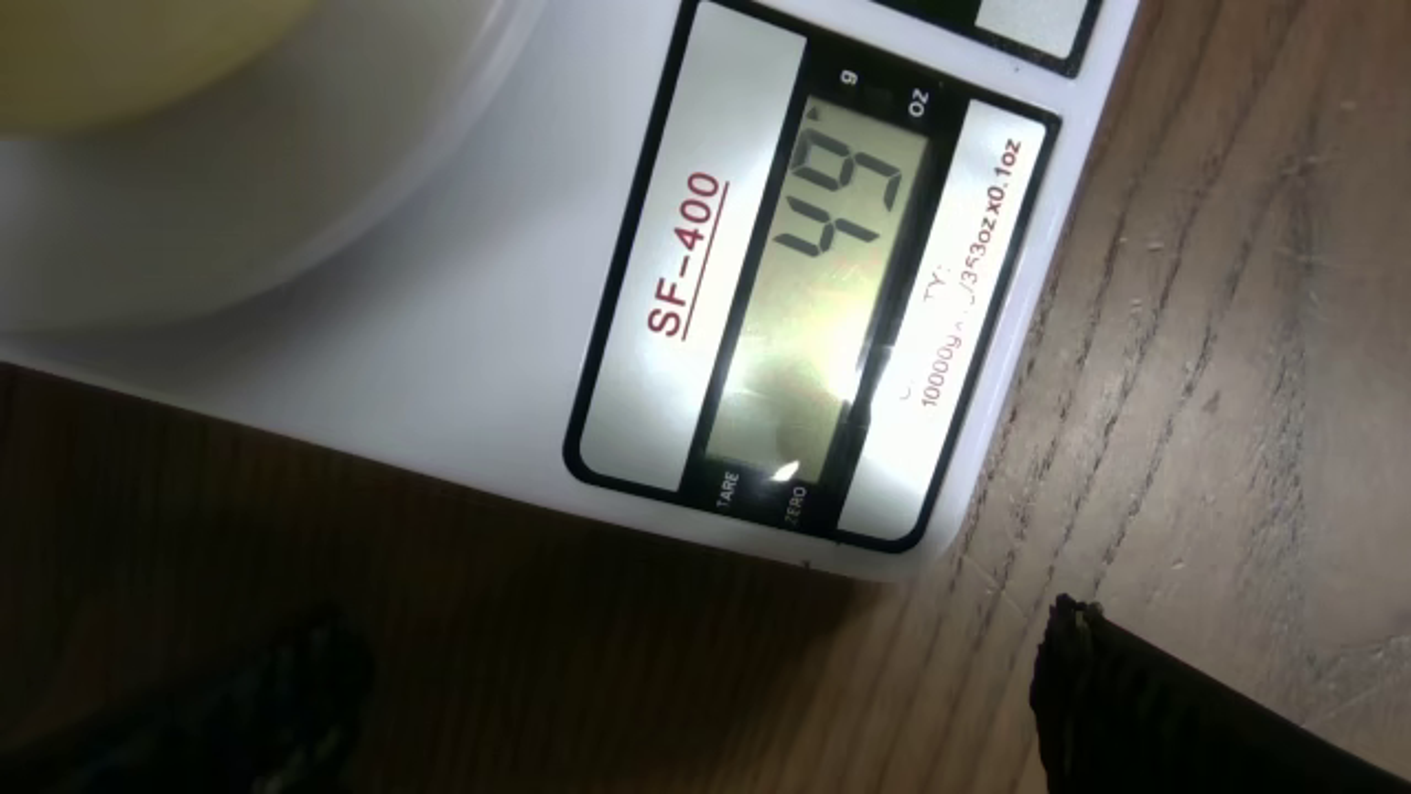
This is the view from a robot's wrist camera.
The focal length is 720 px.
[request] Does the display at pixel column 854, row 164 span less than 40 mm in width? (Y/N)
[reply] Y
[request] The pale-yellow bowl at pixel column 104, row 58 is the target. Which way does the display have to move in the image to reach it, right or left?
[reply] left
[request] Would a person carrying the pale-yellow bowl at pixel column 104, row 58 over to the white scale at pixel column 669, row 331 have to move it toward the right or the left side of the photo?
[reply] right
[request] Vertically in the frame, which direction is the display from the white scale at pixel column 669, row 331: down or up?
[reply] up
